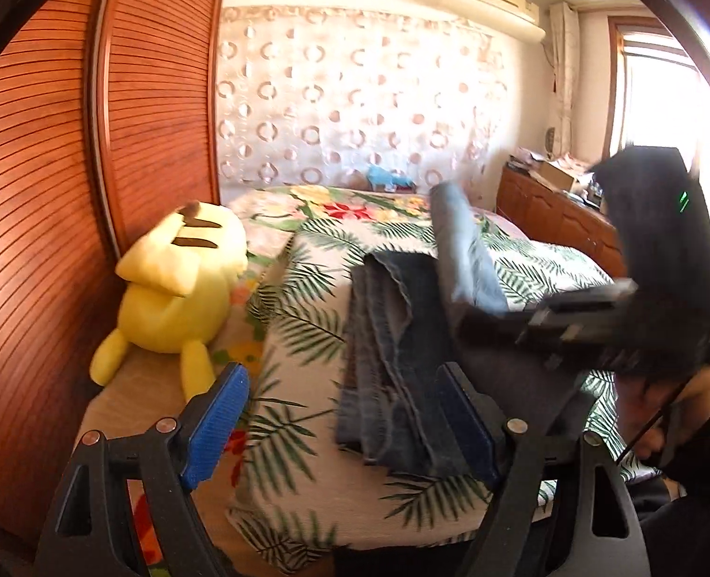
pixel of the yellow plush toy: (179, 288)
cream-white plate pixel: No cream-white plate visible
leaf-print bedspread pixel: (302, 306)
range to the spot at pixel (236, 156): 1.90 meters
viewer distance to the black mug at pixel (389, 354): Black mug not found
